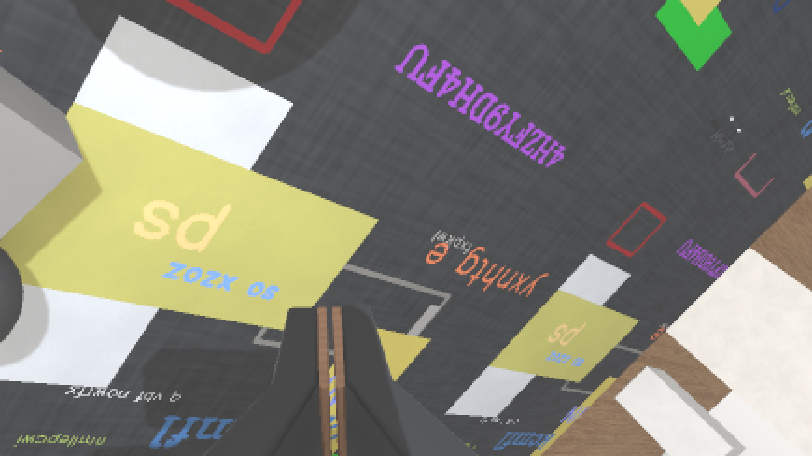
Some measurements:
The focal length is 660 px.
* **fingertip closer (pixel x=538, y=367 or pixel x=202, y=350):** pixel x=202, y=350
